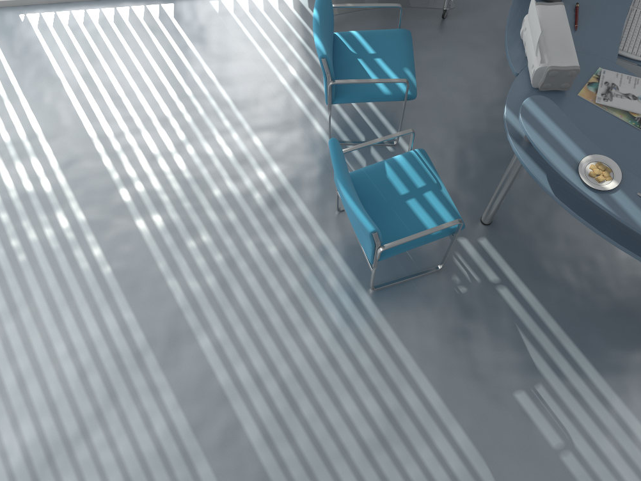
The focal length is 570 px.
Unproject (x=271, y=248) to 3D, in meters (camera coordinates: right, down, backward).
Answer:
(-0.26, 0.04, -3.03)

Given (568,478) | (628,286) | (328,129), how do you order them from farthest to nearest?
1. (328,129)
2. (628,286)
3. (568,478)

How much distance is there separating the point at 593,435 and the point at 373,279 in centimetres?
123

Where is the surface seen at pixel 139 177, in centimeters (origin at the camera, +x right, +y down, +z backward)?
(-103, -36, -323)

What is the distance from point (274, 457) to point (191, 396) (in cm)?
49

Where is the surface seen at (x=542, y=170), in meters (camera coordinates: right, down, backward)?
(0.91, -0.29, -2.33)

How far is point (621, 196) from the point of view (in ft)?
6.93

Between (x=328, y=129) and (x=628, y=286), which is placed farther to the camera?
(x=328, y=129)

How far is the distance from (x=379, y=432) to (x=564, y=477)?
84 cm

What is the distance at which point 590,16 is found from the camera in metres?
2.69

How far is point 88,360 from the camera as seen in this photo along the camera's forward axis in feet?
9.14

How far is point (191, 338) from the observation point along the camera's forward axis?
2826 millimetres

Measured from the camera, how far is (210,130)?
3.36 meters

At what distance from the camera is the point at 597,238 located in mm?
3027

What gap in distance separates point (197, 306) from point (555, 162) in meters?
1.81

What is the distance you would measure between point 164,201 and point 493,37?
231 cm

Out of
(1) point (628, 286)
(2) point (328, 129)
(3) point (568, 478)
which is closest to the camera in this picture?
(3) point (568, 478)

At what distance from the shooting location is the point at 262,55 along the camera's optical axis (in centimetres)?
361

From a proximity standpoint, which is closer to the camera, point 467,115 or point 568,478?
point 568,478

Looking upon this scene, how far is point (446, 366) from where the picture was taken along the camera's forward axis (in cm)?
275

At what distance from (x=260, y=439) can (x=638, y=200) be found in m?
1.87

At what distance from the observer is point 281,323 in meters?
2.85

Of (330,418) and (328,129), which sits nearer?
(330,418)
